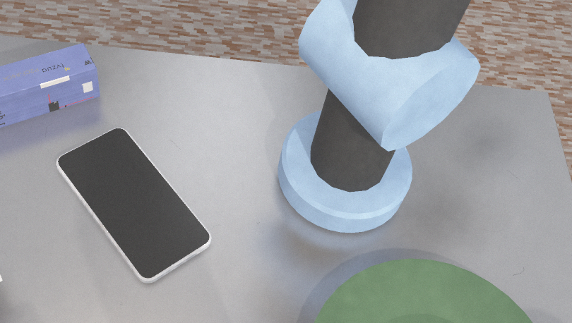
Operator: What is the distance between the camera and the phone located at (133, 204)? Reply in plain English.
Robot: Seen from the camera, the phone located at (133, 204) lies at a depth of 654 mm.
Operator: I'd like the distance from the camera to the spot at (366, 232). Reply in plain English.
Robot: The camera sees the spot at (366, 232) at a depth of 683 mm.
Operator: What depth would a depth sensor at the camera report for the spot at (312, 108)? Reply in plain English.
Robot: The distance from the camera to the spot at (312, 108) is 761 mm.
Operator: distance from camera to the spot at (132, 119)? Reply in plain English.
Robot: Along the camera's viewing axis, the spot at (132, 119) is 718 mm out.
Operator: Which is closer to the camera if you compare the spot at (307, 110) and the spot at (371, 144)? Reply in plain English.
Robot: The spot at (307, 110) and the spot at (371, 144) differ in depth, and the closer of them is the spot at (371, 144).
